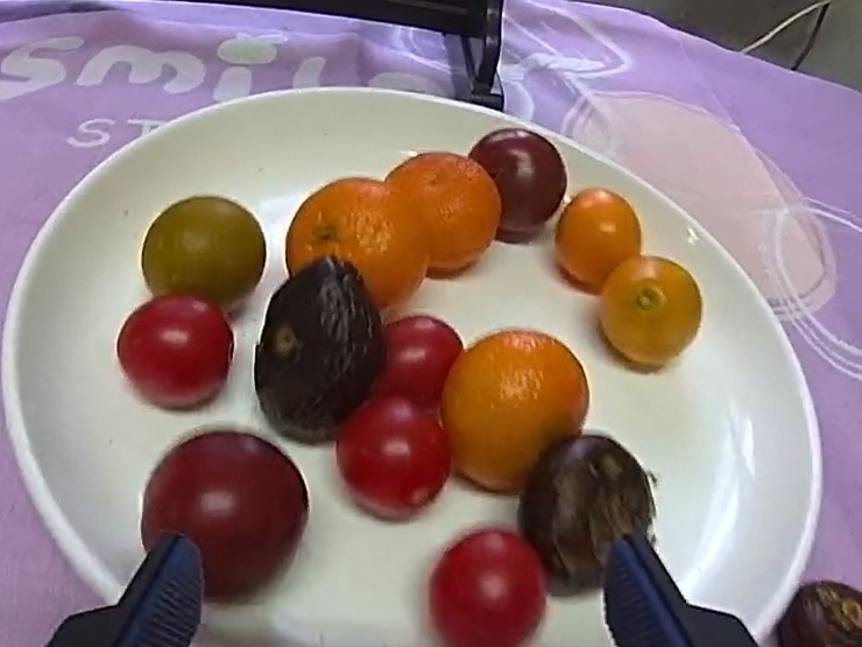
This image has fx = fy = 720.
Does the dark brown fruit seen at [324, 331] measure less than 67 millimeters from side to side? (Y/N)
Y
Looking at this picture, how long is the dark brown fruit seen at [324, 331]? A rough figure will do.
Roughly 49 millimeters.
What's the distance from my viewpoint to the dark brown fruit seen at [324, 331]? A rough figure will do.
It's about 184 millimeters away.
Tell me how far into the scene the tomato seen at [175, 342] sits, measured from the camera. A rough figure will do.
It's about 186 millimeters away.
Based on this photo, what's the distance between the tomato seen at [175, 342] and the dark brown fruit seen at [324, 331]? A rough figure will do.
The distance is about 41 millimeters.
